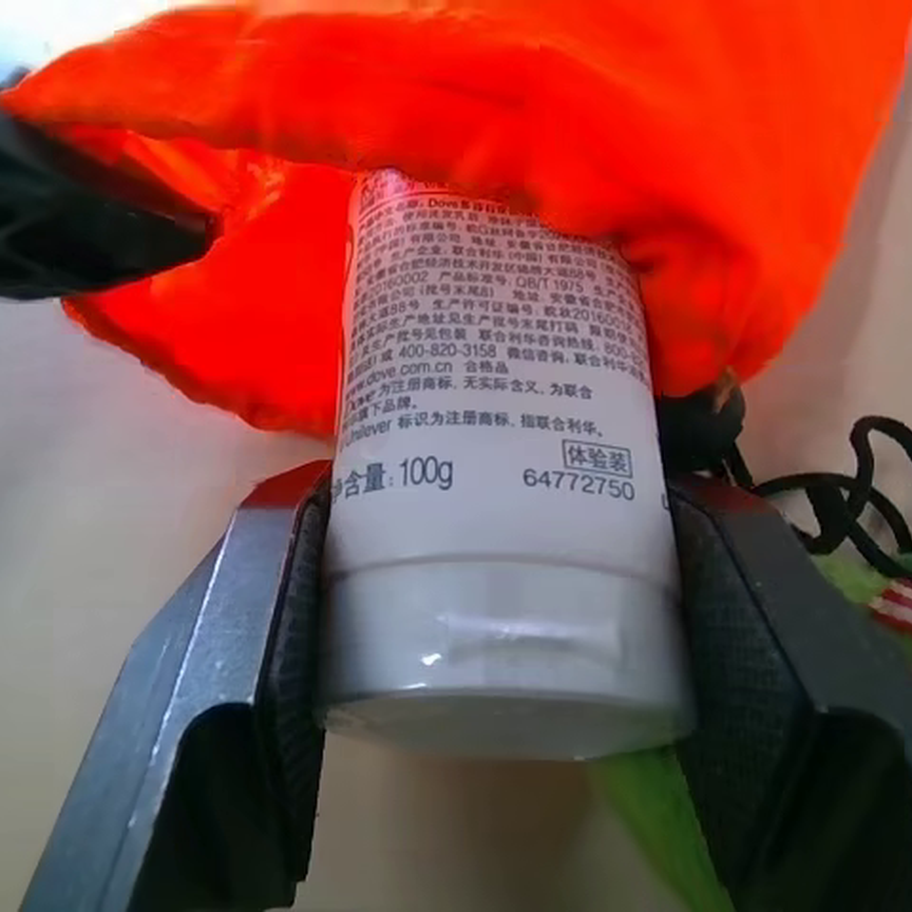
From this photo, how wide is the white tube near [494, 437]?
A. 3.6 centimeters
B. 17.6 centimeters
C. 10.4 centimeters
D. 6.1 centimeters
A.
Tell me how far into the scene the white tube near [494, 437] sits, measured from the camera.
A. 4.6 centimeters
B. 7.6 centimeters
B.
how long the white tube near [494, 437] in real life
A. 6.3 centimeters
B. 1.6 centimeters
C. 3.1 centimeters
A.
